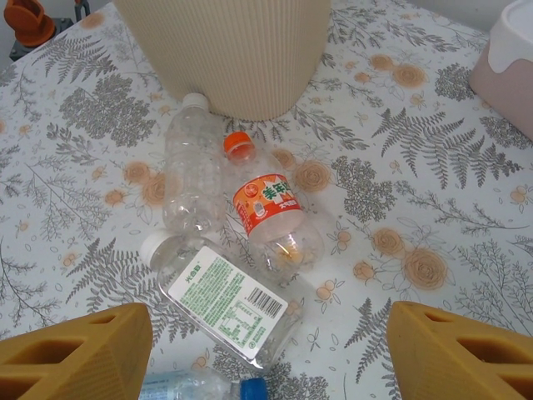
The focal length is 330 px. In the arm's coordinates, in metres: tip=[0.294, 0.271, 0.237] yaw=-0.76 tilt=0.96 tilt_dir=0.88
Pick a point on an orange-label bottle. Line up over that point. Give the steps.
Orange-label bottle: at (267, 196)
Going straight down, the gripper lands at: (294, 357)
Gap right in the image ≈ -0.017 m
Gap up in the image ≈ 0.128 m
Image right, in the arm's axes = (cos(yaw), sin(yaw)) = (cos(-0.76), sin(-0.76)) = (0.725, -0.689)
Image up, in the arm's axes = (-sin(yaw), cos(yaw)) = (0.689, 0.725)
Move = gap right * image right + gap up * image up = -0.017 * (0.725, -0.689) + 0.128 * (0.689, 0.725) = (0.076, 0.105) m
Target = tip + move = (0.294, 0.271) + (0.076, 0.105) = (0.370, 0.376) m
Length of the move = sqrt(0.076^2 + 0.105^2) = 0.130 m
Lined up to begin with (within 0.02 m)? 0.130 >= 0.02, so no
